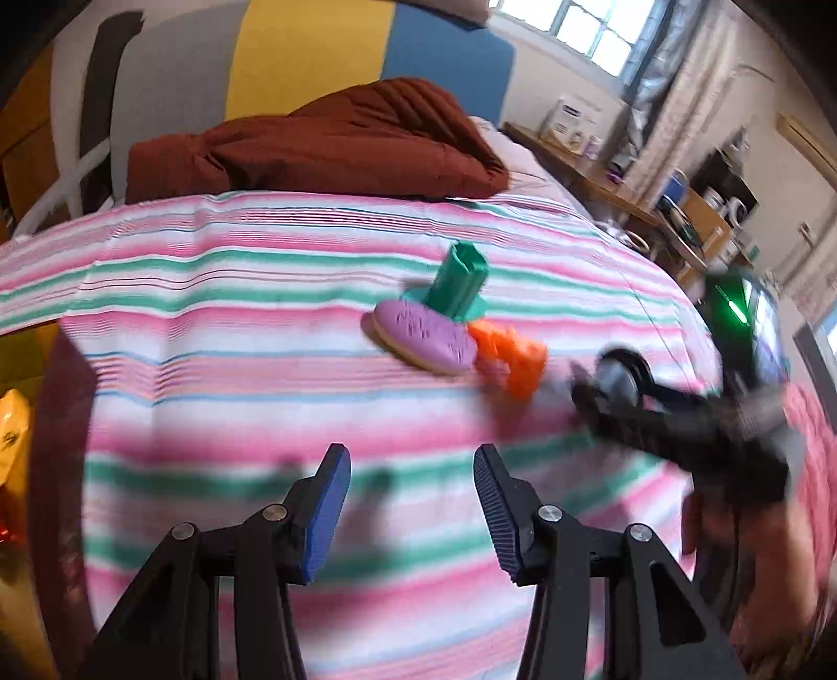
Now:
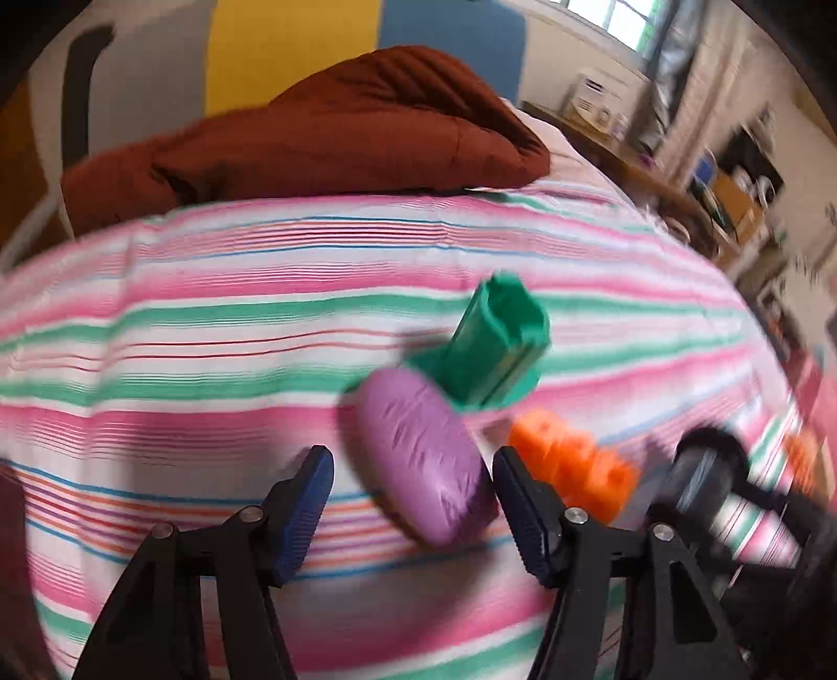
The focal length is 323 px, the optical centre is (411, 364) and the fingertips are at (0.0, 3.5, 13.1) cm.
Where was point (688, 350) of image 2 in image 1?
[615, 316]
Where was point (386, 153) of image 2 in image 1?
[391, 167]
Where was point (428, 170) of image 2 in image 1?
[421, 182]
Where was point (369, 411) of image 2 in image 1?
[385, 317]
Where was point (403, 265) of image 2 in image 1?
[405, 243]
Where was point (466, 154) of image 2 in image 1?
[449, 173]
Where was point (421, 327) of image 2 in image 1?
[417, 277]
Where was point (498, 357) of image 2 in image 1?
[461, 283]
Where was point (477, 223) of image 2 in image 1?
[455, 221]
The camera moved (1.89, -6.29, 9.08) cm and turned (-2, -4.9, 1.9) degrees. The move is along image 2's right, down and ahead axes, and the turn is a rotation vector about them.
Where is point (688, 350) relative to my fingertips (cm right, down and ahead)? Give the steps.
Same point in image 1: (615, 316)
Lens distortion: too large to triangulate
Depth ≈ 21.3 cm
Right of the camera ≈ 25.2 cm
Down from the camera ≈ -1.3 cm
From the fingertips = (right, down, depth) - fingertips = (25.2, -1.3, 21.3) - (0.0, 3.5, 13.1) = (25.2, -4.8, 8.2) cm
Between the fingers? no
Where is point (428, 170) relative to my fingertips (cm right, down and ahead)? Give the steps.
Same point in image 1: (421, 182)
Lens distortion: too large to triangulate
Depth ≈ 22.0 cm
Right of the camera ≈ 1.3 cm
Down from the camera ≈ -15.3 cm
From the fingertips = (right, down, depth) - fingertips = (1.3, -15.3, 22.0) - (0.0, 3.5, 13.1) = (1.3, -18.8, 8.9) cm
Between the fingers? no
